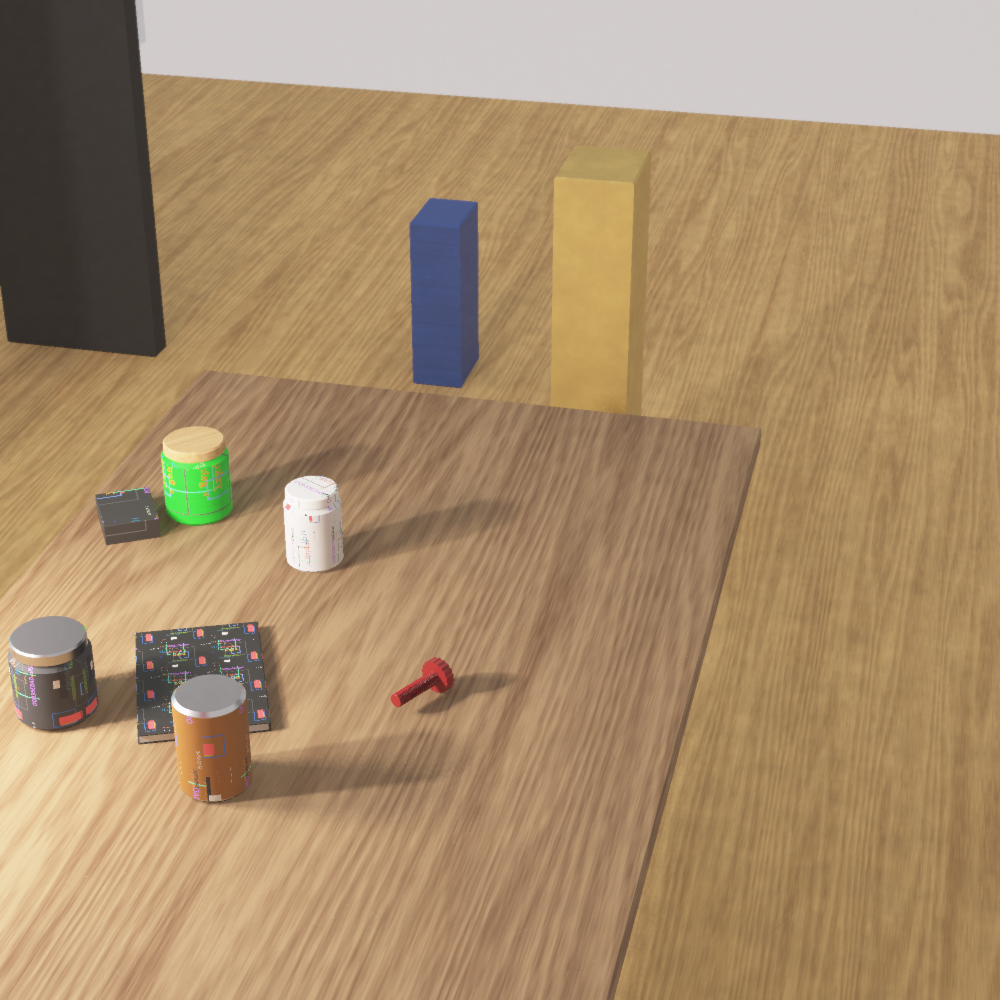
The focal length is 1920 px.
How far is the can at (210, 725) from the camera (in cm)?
192.0
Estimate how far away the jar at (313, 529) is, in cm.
232.0
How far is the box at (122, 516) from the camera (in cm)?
235.0
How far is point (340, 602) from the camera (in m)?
2.265
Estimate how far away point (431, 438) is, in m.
2.642
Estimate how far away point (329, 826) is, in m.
1.896
